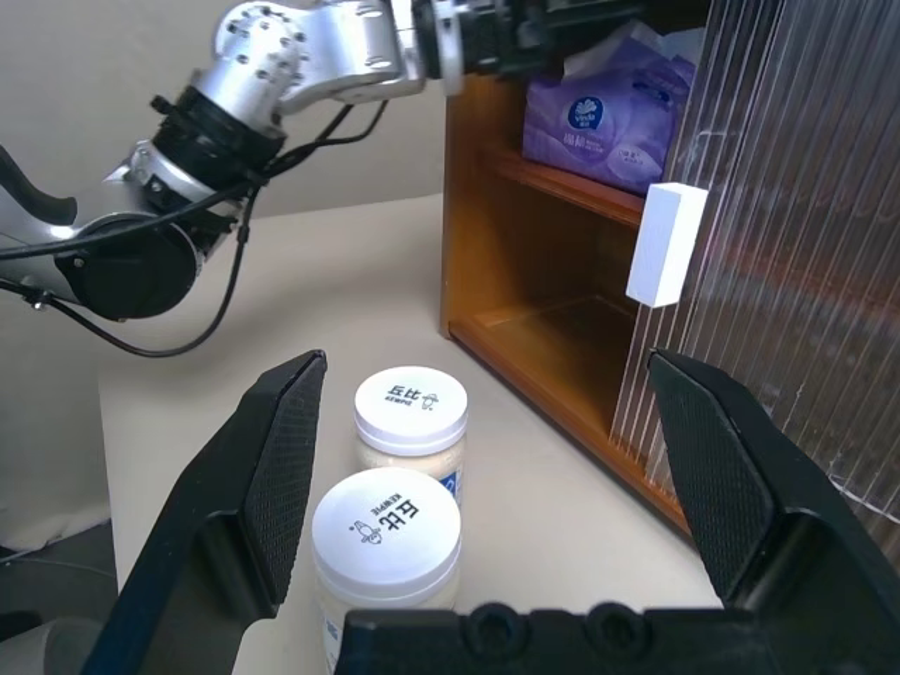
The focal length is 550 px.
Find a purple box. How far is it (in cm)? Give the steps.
Position in the image: (605, 127)
Opposite edges: (582, 174), (624, 40)
Apparent size = sqrt((624 - 582)^2 + (174 - 40)^2) = 140 px
True size: about 7.6 cm
Distance = focal length * true size / apparent size = 550 * 7.6 / 140 = 29.9 cm
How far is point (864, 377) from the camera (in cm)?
20.8
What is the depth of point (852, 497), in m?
0.22
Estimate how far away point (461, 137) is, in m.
0.38
